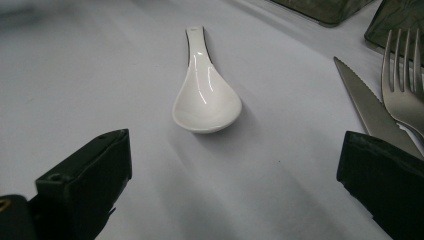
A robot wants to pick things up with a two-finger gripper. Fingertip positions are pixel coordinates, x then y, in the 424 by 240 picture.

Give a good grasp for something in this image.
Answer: [[172, 92], [238, 83]]

